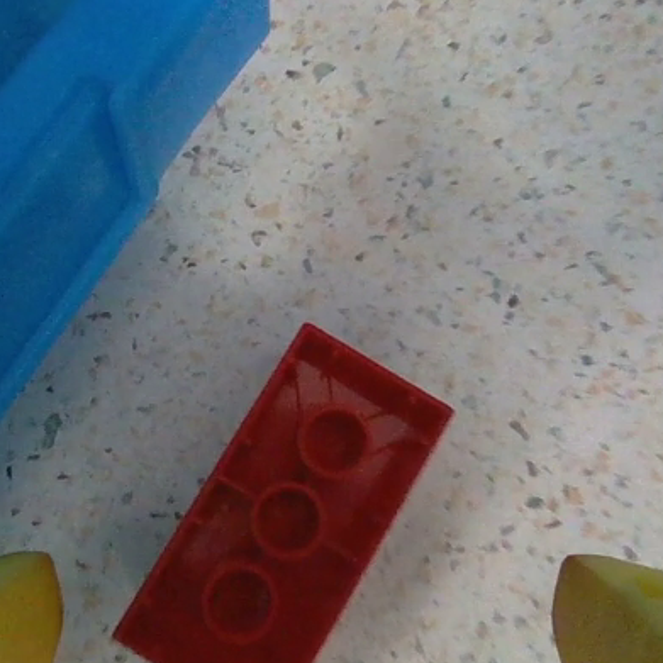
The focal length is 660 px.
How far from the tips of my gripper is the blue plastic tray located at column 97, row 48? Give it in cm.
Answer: 8.3
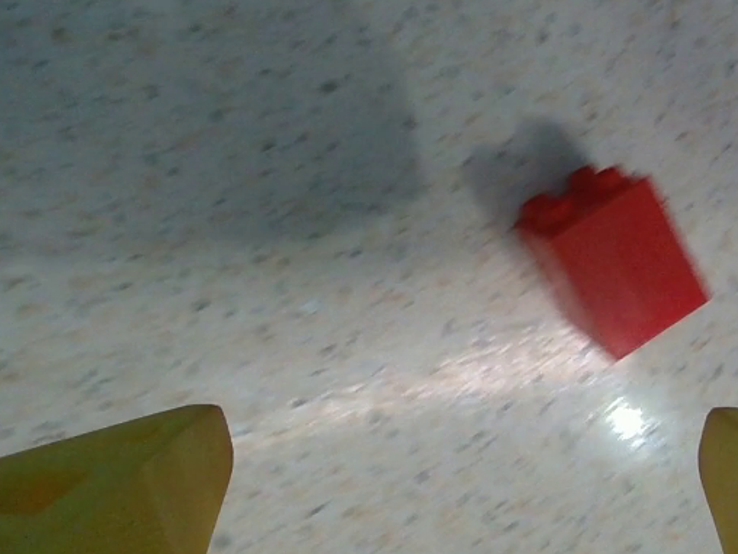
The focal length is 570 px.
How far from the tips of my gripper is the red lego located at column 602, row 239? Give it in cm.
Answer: 6.9
